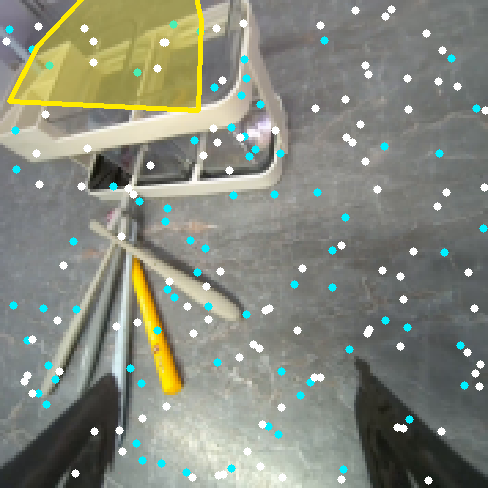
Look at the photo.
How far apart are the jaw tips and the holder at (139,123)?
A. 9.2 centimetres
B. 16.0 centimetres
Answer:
B
